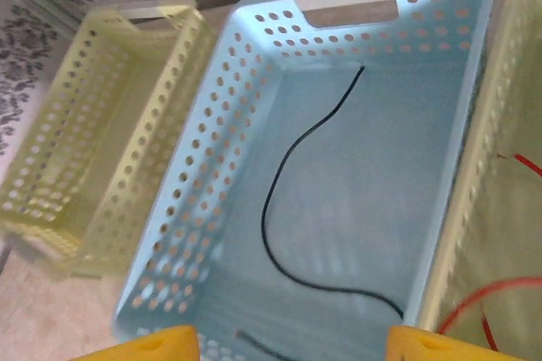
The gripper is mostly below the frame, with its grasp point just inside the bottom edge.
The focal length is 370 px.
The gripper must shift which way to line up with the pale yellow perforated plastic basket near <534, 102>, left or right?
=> right
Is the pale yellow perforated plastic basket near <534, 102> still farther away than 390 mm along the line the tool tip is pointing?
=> no
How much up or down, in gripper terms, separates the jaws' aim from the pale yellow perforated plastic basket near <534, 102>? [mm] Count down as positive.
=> -24
